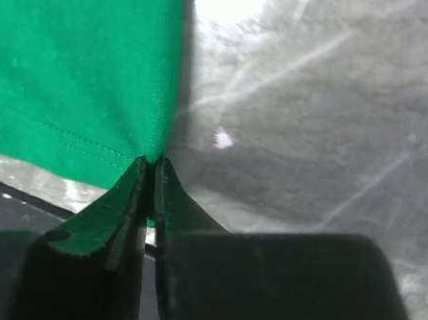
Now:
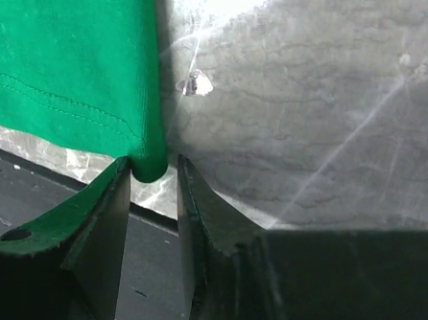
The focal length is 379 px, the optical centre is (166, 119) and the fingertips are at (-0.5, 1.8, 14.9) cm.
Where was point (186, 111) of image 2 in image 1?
[203, 161]
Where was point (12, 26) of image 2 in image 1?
[27, 62]
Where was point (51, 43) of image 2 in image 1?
[67, 84]
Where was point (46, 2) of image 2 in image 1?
[68, 46]
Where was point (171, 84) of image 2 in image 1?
[191, 137]
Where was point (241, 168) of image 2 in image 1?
[250, 213]
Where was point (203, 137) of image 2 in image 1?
[217, 185]
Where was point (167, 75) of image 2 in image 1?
[189, 128]
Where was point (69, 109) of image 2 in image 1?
[81, 146]
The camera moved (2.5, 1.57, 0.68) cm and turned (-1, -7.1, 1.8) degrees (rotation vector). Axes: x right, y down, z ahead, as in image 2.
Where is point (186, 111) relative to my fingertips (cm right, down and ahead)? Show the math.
Same point in image 1: (203, 161)
Lens distortion: small
Corrected for the turn = (203, 161) rotated by (1, 7.1, -1.8) degrees = (252, 153)
Shift in x = 252 - 186 = 66 px
Pixels from centre = 252 - 166 = 86 px
Depth = (focal length * move right - pixels from centre * move ahead) / shift = (379 * 2.5 - 86 * 0.68) / 66 = (947.5 - 58.48) / 66 = 889.02 / 66 = 13.5 cm
Right of the camera = (x - centre x) * depth / focal length = (186 - 166) * 13.5 / 379 = 0.7 cm
Down from the camera = (y - centre y) * depth / focal length = (111 - 119) * 13.5 / 379 = -0.3 cm
Offset = (right, down, depth) - fingertips = (0.7, -0.3, 13.5) - (-0.5, 1.8, 14.9) = (1.2, -2.1, -1.4) cm
Is that point where the fingertips would close? no
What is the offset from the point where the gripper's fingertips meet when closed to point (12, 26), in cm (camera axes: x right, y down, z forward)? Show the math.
Same point in image 1: (27, 62)
Lens distortion: small
Corrected for the turn = (27, 62) rotated by (1, 7.1, -1.8) degrees = (76, 61)
Shift in x = 76 - 12 = 64 px
Pixels from centre = 76 - 166 = -90 px
Depth = (focal length * move right - pixels from centre * move ahead) / shift = (379 * 2.5 - (-90) * 0.68) / 64 = (947.5 - (-61.2)) / 64 = 1008.7 / 64 = 15.8 cm
Right of the camera = (x - centre x) * depth / focal length = (12 - 166) * 15.8 / 379 = -6.4 cm
Down from the camera = (y - centre y) * depth / focal length = (26 - 119) * 15.8 / 379 = -3.9 cm
Offset = (right, down, depth) - fingertips = (-6.4, -3.9, 15.8) - (-0.5, 1.8, 14.9) = (-5.9, -5.7, 0.9) cm
Is that point where the fingertips would close? no
